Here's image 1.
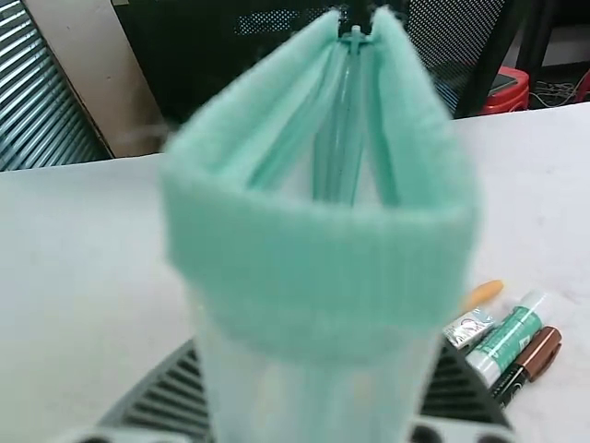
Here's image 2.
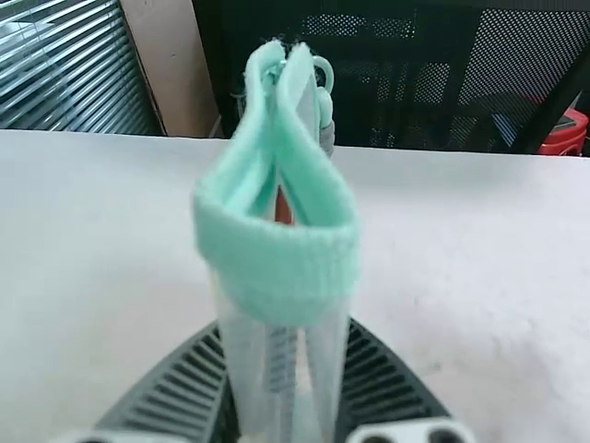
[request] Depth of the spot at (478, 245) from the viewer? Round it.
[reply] Around 0.33 m
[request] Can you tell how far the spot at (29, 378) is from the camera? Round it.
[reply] Around 0.25 m
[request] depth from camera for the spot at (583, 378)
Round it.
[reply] Around 0.26 m
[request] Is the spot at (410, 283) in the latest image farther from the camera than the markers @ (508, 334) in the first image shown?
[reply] Yes
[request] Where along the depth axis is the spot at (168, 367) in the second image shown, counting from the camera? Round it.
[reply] Around 0.10 m
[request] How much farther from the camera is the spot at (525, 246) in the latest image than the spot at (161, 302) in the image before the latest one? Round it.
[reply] 0.05 m
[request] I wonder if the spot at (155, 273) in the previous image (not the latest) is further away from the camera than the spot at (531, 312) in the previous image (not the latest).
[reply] Yes
